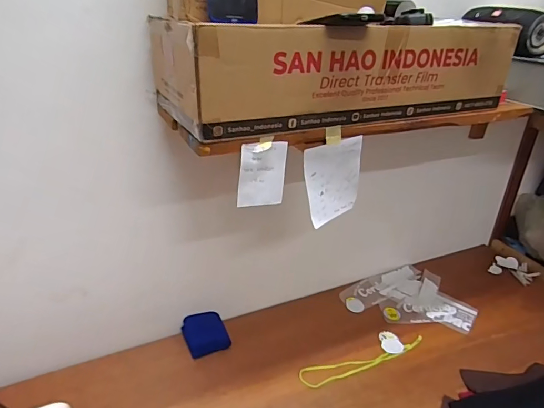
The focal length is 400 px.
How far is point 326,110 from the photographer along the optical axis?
64.2 centimetres

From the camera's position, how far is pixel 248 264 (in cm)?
116.0

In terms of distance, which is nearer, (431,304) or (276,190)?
(276,190)

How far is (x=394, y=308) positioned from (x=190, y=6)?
1.034m

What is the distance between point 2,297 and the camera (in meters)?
0.924

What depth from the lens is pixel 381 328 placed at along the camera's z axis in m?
1.179

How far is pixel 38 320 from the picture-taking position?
980 millimetres

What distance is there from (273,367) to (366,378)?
237mm

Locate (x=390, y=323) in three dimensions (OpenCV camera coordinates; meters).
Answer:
(0.356, 0.357, 1.202)

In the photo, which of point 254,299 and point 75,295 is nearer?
point 75,295

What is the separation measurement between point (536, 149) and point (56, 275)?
5.168 ft

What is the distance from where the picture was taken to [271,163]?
63.7cm

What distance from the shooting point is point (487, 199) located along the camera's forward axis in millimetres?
1536

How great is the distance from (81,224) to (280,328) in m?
0.604

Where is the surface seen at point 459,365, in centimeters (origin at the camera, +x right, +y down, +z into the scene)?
(49.9, 43.1, 107.1)

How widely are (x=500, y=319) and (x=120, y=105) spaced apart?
1.234 meters

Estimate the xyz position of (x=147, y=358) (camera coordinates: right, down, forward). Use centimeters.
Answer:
(-32.5, 40.5, 104.7)

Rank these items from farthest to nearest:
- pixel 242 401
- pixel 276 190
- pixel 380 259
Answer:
1. pixel 380 259
2. pixel 242 401
3. pixel 276 190

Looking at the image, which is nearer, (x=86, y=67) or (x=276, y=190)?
(x=276, y=190)

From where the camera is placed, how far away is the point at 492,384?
1.004 metres

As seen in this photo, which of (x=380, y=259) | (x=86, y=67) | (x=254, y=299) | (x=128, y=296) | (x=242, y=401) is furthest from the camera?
(x=380, y=259)

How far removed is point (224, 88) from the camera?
558mm

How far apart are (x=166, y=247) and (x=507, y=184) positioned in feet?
4.158
